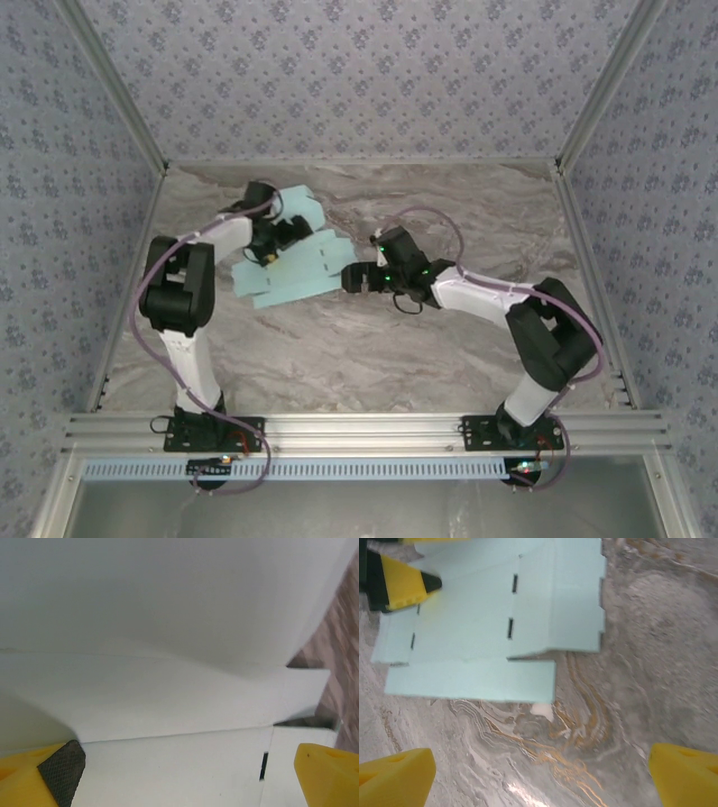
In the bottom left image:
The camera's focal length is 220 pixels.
Can you confirm the jaws are lined up with the paper box @ x=167, y=650 to within 0.7 inches? Write 1 for yes and 0 for no. -> 0
Along the viewing direction, how far away is the paper box @ x=167, y=650? -> 4.0 inches
